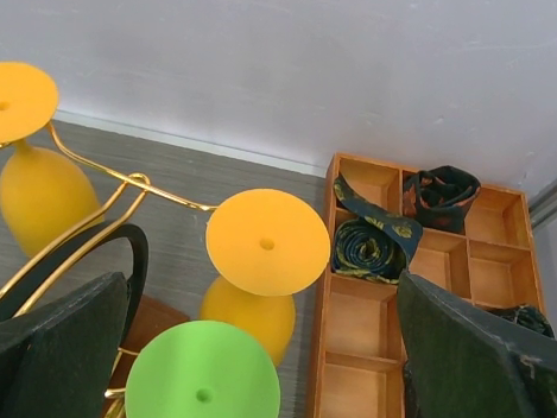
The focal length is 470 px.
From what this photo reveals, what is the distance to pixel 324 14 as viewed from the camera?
467 mm

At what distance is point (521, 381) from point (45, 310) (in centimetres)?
9.8

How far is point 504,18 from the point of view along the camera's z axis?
1.453ft

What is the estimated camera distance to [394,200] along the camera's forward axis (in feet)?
1.97

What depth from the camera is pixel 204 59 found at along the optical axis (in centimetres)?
53.5

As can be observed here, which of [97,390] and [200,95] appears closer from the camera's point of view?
[97,390]

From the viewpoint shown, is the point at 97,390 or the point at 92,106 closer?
the point at 97,390

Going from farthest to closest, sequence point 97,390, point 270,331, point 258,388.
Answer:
point 270,331
point 258,388
point 97,390

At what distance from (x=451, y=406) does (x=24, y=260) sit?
0.52m

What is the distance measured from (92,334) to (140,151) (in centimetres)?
52.3

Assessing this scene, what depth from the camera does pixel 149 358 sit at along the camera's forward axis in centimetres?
23.0

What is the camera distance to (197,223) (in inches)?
22.54

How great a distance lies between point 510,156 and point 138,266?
18.55 inches

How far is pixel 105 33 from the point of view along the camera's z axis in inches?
20.62

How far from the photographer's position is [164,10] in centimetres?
48.8

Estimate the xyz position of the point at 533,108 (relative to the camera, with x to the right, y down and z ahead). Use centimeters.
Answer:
(28.4, -11.1, 52.7)

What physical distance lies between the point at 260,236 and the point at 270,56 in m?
0.30

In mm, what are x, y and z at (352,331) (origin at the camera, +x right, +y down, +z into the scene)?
(84, 140, 529)

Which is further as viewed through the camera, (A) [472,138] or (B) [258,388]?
(A) [472,138]

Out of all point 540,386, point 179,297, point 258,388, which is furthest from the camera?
point 179,297

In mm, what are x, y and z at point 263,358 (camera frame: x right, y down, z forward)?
(-8, 78, 240)

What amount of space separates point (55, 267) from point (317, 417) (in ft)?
1.00

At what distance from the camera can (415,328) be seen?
13.1 cm
